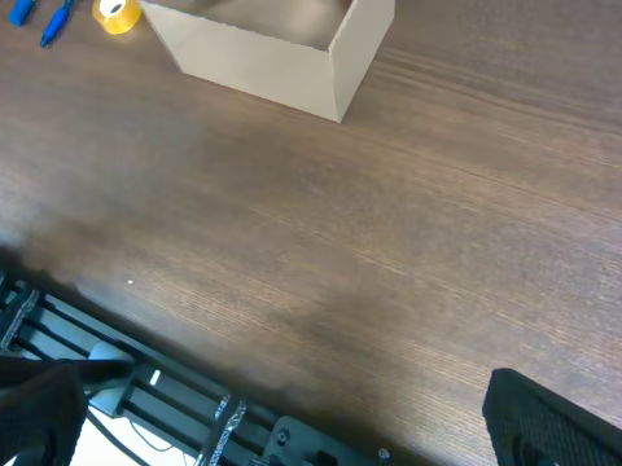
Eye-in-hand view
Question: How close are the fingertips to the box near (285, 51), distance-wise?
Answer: approx. 303 millimeters

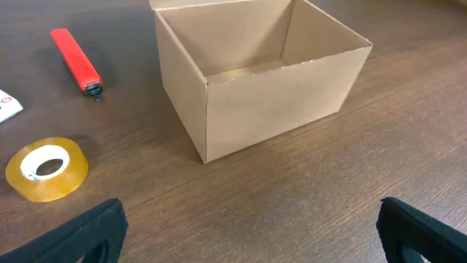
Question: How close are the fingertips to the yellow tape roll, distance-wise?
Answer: approx. 207 millimeters

